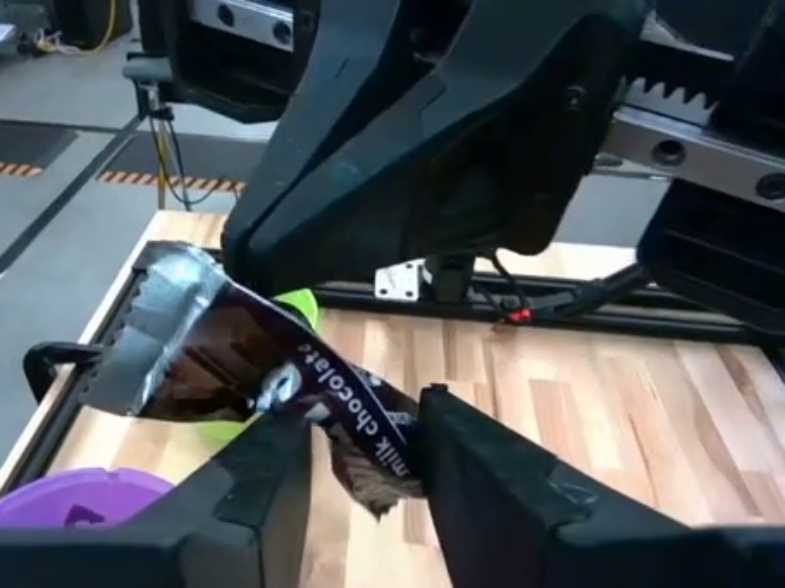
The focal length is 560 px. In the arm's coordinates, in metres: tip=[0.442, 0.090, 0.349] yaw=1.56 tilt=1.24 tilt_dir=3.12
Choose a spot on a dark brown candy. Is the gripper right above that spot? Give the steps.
Dark brown candy: at (276, 372)
Going straight down, the gripper lands at: (368, 412)
Gap right in the image ≈ -0.018 m
Gap up in the image ≈ -0.005 m (measured in the arm's xy plane; from this camera angle, the point appears above the landing spot)
Image right, in the arm's axes = (cos(yaw), sin(yaw)) = (cos(1.56), sin(1.56)) = (0.011, 1.000)
Image up, in the arm's axes = (-sin(yaw), cos(yaw)) = (-1.000, 0.011)
Move = gap right × image right + gap up × image up = -0.018 × (0.011, 1.000) + (-0.005) × (-1.000, 0.011) = (0.005, -0.018) m
Target = tip + move = (0.442, 0.090) + (0.005, -0.018) = (0.447, 0.072) m
Distance to move = √(0.005² + (-0.018)²) = 0.019 m
Lined up (within 0.02 m)? 0.019 < 0.02, so yes
